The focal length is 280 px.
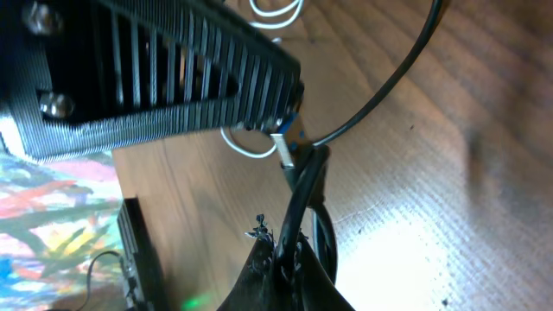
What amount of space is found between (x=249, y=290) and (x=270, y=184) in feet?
0.592

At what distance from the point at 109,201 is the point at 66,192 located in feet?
0.468

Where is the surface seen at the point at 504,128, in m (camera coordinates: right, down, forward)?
(0.108, -0.012, 0.130)

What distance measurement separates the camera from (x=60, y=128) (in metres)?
0.074

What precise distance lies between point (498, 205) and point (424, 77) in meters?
0.074

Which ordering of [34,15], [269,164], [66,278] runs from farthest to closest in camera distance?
[66,278] → [269,164] → [34,15]

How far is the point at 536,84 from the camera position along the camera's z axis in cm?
12.2

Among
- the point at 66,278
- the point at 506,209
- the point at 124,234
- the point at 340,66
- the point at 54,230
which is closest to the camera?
the point at 506,209

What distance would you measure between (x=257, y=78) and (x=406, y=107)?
12.0cm

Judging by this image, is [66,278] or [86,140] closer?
[86,140]

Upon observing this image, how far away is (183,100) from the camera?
78mm

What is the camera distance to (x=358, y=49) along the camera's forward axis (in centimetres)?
18.5

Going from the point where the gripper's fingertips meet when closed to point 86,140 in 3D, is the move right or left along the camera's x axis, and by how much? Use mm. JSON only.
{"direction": "left", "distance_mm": 51}

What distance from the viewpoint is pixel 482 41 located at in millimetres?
136

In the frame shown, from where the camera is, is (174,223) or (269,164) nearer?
(269,164)

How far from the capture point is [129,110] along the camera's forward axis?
0.078 meters

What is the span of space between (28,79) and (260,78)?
5.7cm

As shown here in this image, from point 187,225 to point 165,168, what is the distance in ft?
0.320

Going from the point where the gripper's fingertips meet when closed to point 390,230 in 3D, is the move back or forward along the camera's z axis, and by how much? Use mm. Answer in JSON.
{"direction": "forward", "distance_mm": 72}

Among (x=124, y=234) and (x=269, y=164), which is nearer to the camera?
(x=269, y=164)

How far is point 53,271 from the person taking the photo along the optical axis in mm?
1104

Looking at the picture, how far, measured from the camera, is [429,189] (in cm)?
15.2

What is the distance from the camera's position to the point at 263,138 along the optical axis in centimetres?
25.1

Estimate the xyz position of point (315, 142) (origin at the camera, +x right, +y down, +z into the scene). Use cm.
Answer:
(3.1, -0.8, 20.8)

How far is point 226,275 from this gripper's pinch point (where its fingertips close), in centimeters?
21.9

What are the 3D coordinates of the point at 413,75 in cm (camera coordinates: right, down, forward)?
(8.0, -4.5, 16.0)

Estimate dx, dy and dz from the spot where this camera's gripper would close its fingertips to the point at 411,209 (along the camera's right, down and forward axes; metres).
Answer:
(0.079, -0.003, 0.064)
